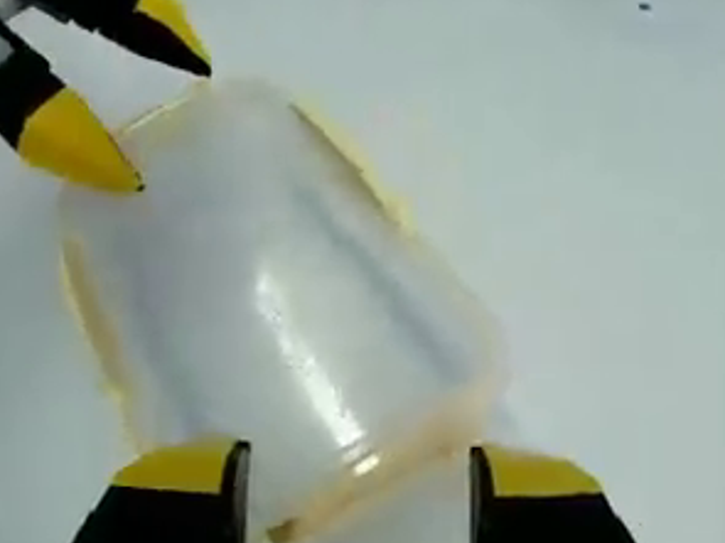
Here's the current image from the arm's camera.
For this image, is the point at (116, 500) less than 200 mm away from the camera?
yes

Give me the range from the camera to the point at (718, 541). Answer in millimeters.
155 mm

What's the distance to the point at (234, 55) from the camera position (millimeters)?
343 mm

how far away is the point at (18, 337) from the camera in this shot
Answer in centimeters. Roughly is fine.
24 cm

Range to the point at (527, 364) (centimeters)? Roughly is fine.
21 cm

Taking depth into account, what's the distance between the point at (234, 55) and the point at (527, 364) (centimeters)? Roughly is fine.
28 cm

